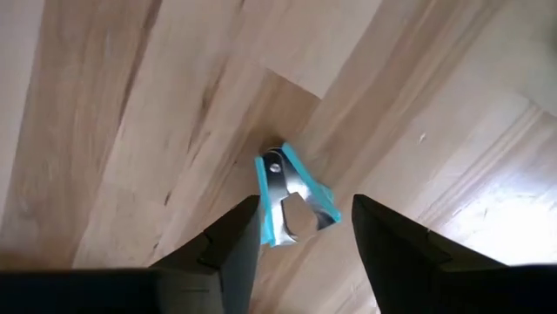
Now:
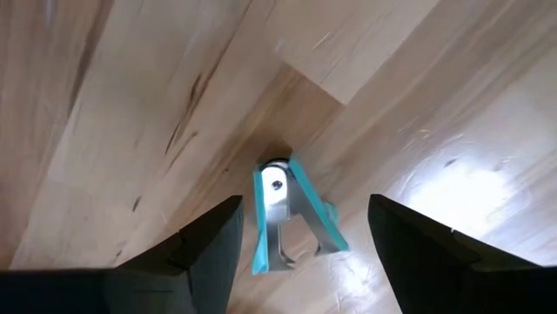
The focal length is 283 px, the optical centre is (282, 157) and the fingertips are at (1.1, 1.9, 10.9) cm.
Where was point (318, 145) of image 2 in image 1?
[305, 134]
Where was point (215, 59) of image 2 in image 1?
[218, 74]
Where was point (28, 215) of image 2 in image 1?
[88, 215]
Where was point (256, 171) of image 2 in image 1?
[257, 158]
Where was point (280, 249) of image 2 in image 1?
[284, 223]
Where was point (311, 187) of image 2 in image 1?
[306, 172]
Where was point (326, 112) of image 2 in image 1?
[307, 106]
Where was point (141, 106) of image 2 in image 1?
[168, 117]
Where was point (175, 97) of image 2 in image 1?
[191, 105]
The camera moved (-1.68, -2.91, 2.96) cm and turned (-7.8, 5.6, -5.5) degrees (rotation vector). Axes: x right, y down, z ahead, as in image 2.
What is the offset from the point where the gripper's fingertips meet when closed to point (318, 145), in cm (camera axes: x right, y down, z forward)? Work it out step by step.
Same point in image 1: (305, 134)
Lens distortion: small
With the camera's turn undone = (305, 134) rotated by (7.8, -5.6, 5.5) degrees = (281, 96)
Parallax in y = 96 − 145 = -49 px
Pixels from centre = 96 − 157 = -61 px
Depth = (focal length × move down − pixels from centre × move ahead) / parallax = (283 × (-2.91) − (-61) × 2.96) / (-49) = (-823.53 − (-180.56)) / (-49) = -642.97 / (-49) = 13.1 cm
Right of the camera = (x − centre x) × depth / focal length = (318 − 282) × 13.1 / 283 = 1.7 cm
Down from the camera = (y − centre y) × depth / focal length = (145 − 157) × 13.1 / 283 = -0.6 cm
Offset = (right, down, depth) − fingertips = (1.7, -0.6, 13.1) − (1.1, 1.9, 10.9) = (0.6, -2.5, 2.2) cm
Is that point where the fingertips would close? no
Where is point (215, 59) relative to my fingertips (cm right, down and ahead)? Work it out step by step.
Same point in image 1: (218, 74)
Lens distortion: small
With the camera's turn undone = (218, 74) rotated by (7.8, -5.6, 5.5) degrees = (195, 19)
Parallax in y = 19 − 59 = -40 px
Pixels from centre = 19 − 157 = -138 px
Depth = (focal length × move down − pixels from centre × move ahead) / parallax = (283 × (-2.91) − (-138) × 2.96) / (-40) = (-823.53 − (-408.48)) / (-40) = -415.05 / (-40) = 10.4 cm
Right of the camera = (x − centre x) × depth / focal length = (215 − 282) × 10.4 / 283 = -2.5 cm
Down from the camera = (y − centre y) × depth / focal length = (59 − 157) × 10.4 / 283 = -3.6 cm
Offset = (right, down, depth) − fingertips = (-2.5, -3.6, 10.4) − (1.1, 1.9, 10.9) = (-3.6, -5.5, -0.5) cm
Is that point where the fingertips would close? no
